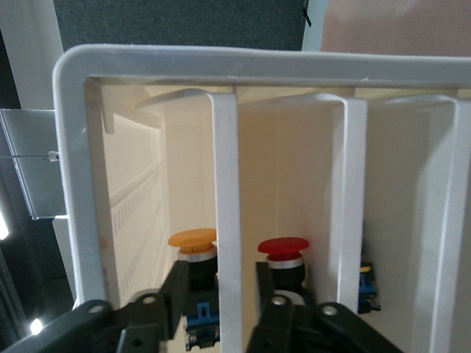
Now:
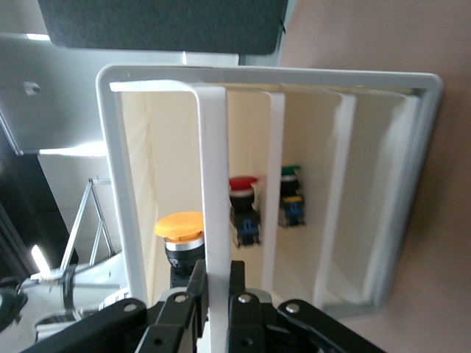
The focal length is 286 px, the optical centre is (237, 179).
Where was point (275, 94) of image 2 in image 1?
[352, 101]
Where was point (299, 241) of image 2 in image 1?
hidden
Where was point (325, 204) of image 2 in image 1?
[425, 282]
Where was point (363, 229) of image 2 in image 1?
out of view
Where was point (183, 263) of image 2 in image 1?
moved
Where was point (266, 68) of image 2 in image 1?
[339, 57]
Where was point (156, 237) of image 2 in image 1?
hidden
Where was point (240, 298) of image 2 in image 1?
on the gripper
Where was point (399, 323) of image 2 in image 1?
out of view
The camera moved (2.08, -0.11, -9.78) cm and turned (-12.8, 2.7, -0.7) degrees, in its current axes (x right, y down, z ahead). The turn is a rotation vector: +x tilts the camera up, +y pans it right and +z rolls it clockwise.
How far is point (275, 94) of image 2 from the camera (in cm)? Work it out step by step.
Same point in image 1: (352, 101)
Lens distortion: small
Without the rotation = (352, 101) rotated by (12.8, -2.7, 0.7) degrees = (348, 30)
Parallax in x = 348 - 275 = 73 px
Pixels from centre = 348 - 237 = 111 px
Depth = (focal length * move right - pixels from centre * move ahead) / parallax = (286 * 2.08 - 111 * (-9.78)) / 73 = (594.88 - (-1085.58)) / 73 = 1680.46 / 73 = 23.0 cm
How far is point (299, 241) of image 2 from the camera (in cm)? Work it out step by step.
Same point in image 1: hidden, so can't triangulate
Estimated depth ≈ 37.1 cm
